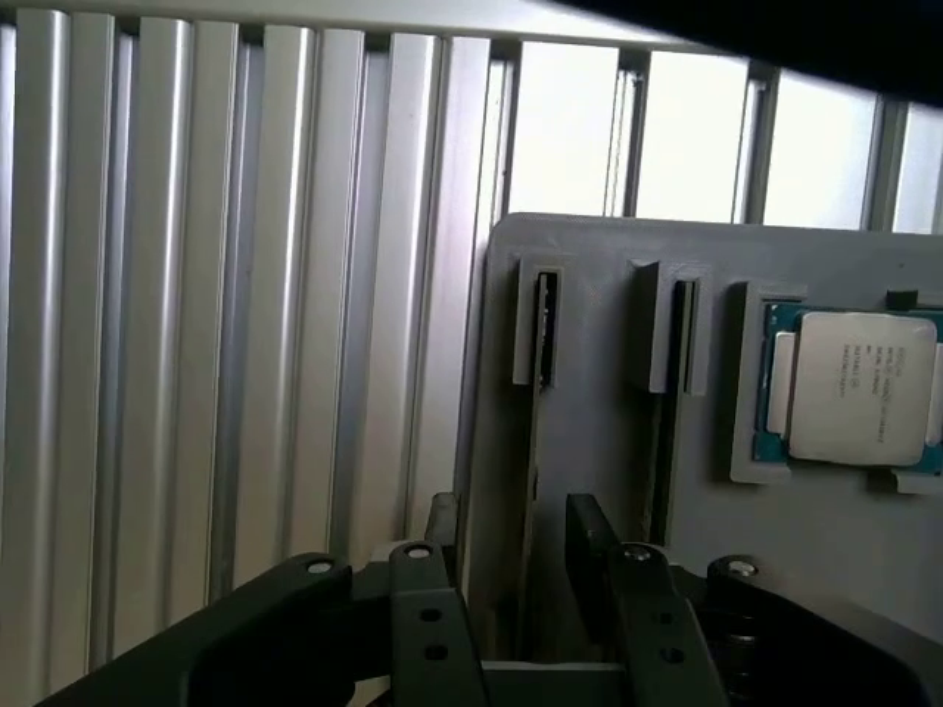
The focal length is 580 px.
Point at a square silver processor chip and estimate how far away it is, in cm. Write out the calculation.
Location: (862, 383)
Endpoints: (855, 464), (870, 314)
Span in the image = √((870 - 855)² + (464 - 314)²) = 151 px
Physical span ≈ 4.2 cm
Distance = focal length × physical span / span in the image = 580 × 4.2 / 151 = 16.1 cm
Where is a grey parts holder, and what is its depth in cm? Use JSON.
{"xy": [634, 411], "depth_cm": 17.5}
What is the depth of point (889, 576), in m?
0.174
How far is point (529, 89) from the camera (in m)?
0.178
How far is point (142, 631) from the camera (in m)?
0.191
